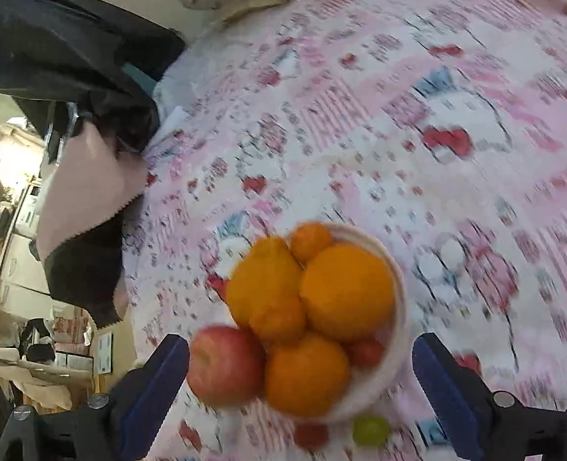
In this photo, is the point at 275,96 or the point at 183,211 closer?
the point at 275,96

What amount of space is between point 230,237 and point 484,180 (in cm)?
32.8

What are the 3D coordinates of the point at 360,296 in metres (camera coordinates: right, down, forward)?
(0.059, 0.050, 0.225)

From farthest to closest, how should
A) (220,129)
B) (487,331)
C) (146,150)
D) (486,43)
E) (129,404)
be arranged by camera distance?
(146,150) > (220,129) > (486,43) > (487,331) > (129,404)

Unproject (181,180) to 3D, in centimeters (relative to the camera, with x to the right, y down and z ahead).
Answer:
(-19.3, -9.6, 55.4)

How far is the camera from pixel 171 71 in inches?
43.24

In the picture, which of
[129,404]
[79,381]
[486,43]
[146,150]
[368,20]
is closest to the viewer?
[129,404]

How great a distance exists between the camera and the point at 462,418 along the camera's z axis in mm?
62

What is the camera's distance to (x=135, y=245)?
1.834 feet

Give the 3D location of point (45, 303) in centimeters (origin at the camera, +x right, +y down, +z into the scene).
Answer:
(-196.4, 54.4, 189.4)

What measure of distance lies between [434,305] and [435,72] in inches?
10.73

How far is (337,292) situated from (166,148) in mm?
610

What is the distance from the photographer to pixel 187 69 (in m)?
0.976

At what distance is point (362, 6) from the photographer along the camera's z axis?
453 millimetres

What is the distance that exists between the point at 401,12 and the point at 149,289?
633mm

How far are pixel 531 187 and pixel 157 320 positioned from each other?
0.531m

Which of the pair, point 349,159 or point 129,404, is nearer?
point 129,404

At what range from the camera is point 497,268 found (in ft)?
0.675

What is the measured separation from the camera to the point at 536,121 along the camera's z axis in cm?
20.8

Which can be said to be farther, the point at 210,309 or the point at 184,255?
the point at 184,255

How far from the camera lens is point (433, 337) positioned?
0.100 meters

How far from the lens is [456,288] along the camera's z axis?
22.9 cm

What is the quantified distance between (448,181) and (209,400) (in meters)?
0.299
